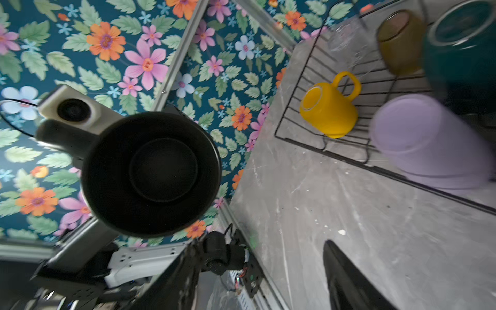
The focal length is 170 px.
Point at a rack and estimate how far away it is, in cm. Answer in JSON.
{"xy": [352, 149], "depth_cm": 37.8}
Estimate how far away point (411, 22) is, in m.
0.26
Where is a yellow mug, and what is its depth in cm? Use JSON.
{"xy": [328, 110], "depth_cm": 32.9}
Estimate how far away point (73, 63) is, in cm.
53.0
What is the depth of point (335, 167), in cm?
39.6
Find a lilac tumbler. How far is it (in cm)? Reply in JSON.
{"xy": [440, 153], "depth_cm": 16.1}
